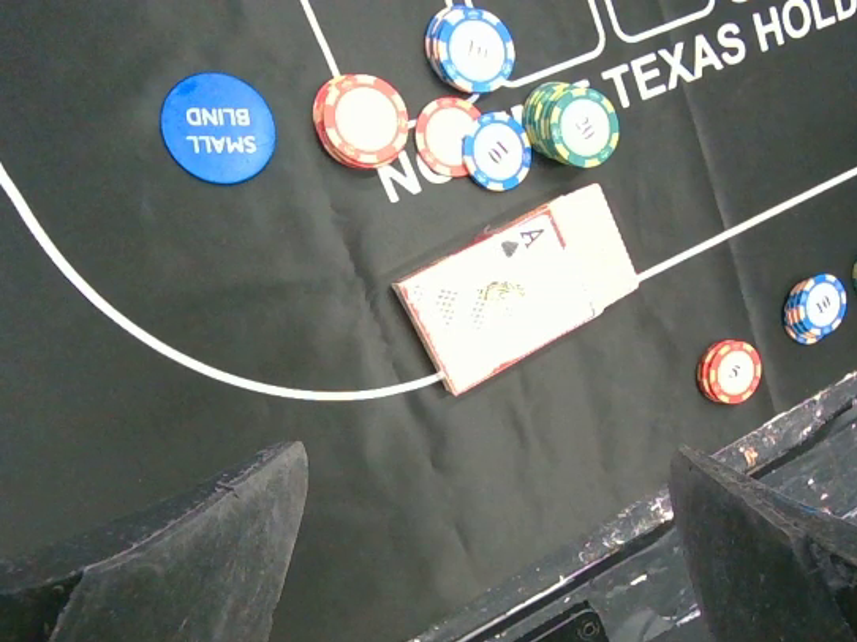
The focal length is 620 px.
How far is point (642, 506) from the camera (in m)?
0.40
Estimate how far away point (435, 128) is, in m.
0.32
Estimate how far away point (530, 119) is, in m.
0.33
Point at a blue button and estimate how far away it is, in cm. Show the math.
Location: (218, 135)
Edges: (181, 165), (255, 91)
Apparent span = √((255 - 181)² + (165 - 91)²) = 105 px
True span ≈ 4.9 cm
Distance = focal length · true span / apparent span = 620 · 4.9 / 105 = 28.9 cm
